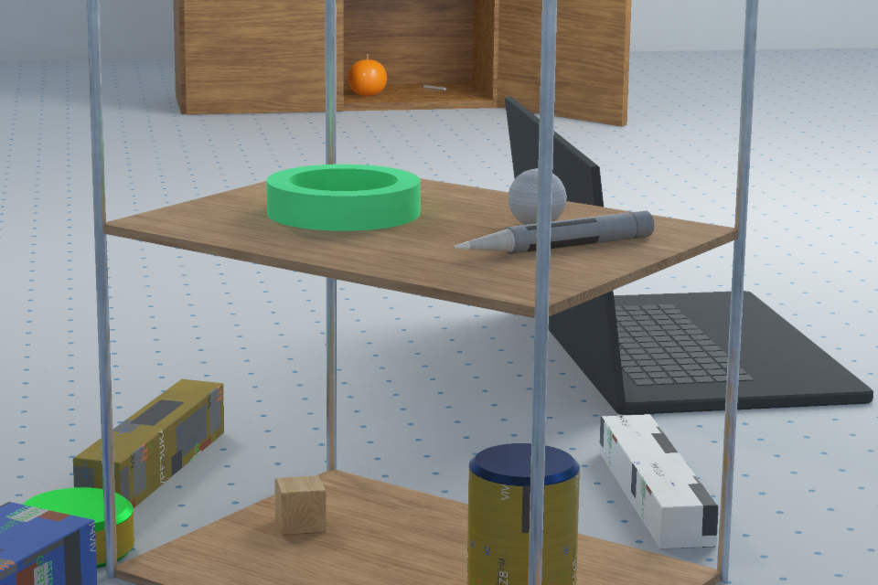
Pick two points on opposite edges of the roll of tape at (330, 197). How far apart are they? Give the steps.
True size ≈ 10.4 cm
Endpoints: (267, 197), (419, 197)
Size in pixels = 419 - 267 = 152 px
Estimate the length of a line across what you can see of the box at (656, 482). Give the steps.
True size ≈ 5.3 cm
Endpoints: (629, 500), (686, 464)
Size in pixels = sqrt((686 - 629)^2 + (500 - 464)^2) = 67 px
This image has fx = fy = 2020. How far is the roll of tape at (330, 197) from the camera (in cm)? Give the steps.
Depth = focal length * true size / size in pixels = 2020 * 10.4 / 152 = 138.2 cm
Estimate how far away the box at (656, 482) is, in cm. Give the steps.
Depth = focal length * true size / size in pixels = 2020 * 5.3 / 67 = 159.8 cm
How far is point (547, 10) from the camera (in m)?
1.13
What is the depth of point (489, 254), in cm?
129.9
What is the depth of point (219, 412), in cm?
172.5
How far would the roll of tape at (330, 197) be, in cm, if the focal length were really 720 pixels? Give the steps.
Depth = focal length * true size / size in pixels = 720 * 10.4 / 152 = 49.3 cm
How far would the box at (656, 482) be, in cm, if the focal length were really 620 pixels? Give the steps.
Depth = focal length * true size / size in pixels = 620 * 5.3 / 67 = 49.0 cm
